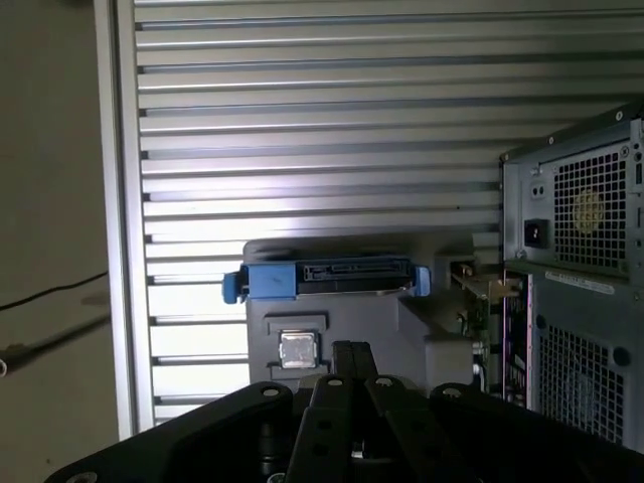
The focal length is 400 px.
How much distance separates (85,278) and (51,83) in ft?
1.887

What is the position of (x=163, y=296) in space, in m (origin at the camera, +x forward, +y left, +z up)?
(0.380, 0.153, -0.048)

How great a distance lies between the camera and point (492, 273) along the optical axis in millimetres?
380

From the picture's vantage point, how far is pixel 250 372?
377mm

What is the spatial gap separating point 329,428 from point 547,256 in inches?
11.64

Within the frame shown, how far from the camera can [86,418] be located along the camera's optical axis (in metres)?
1.194

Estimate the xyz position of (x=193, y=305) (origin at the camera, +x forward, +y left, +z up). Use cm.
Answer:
(38.1, 12.4, -5.7)

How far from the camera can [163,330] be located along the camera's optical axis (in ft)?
1.253

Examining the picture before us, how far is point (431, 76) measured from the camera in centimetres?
37.0

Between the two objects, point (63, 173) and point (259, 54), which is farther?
point (63, 173)

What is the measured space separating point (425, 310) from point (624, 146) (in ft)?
0.663

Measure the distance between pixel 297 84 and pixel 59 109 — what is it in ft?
3.611

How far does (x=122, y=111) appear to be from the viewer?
0.371m

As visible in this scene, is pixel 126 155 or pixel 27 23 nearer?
pixel 126 155

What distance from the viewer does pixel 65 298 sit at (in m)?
1.172

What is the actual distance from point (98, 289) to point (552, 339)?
3.979ft

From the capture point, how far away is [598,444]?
87 mm

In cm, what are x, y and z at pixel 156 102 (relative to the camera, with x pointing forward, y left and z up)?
(37.0, 15.6, 13.5)

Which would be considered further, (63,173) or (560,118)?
(63,173)

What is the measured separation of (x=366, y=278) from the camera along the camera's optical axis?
224 millimetres

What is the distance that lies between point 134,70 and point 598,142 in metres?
0.385
